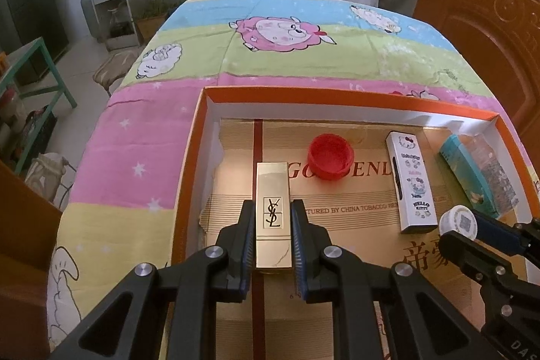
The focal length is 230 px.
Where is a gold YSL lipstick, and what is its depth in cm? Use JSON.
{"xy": [273, 181], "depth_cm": 12.4}
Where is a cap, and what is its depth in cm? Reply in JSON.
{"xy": [457, 220], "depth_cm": 11.2}
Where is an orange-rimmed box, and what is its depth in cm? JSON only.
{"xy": [353, 98], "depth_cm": 16.1}
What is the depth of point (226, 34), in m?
0.265
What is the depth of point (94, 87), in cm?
118.2
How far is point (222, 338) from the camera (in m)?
0.088
